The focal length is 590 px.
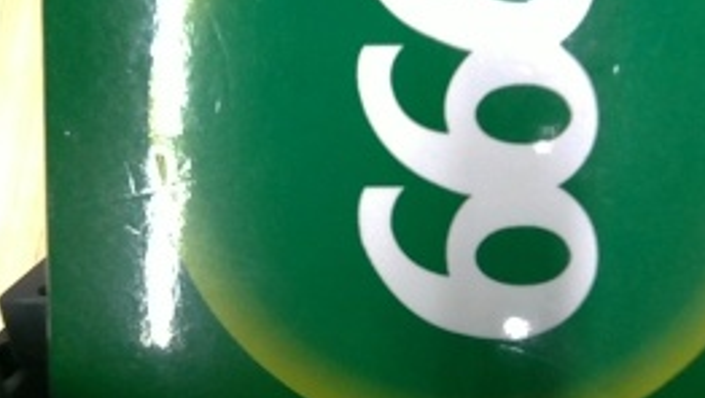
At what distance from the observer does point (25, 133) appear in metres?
0.151

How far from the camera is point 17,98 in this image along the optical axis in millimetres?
151

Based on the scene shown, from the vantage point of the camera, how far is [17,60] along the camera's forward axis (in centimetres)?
15.2

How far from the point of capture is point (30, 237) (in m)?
0.149

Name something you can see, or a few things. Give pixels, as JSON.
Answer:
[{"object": "green box", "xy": [469, 36]}]

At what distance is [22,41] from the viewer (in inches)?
5.98
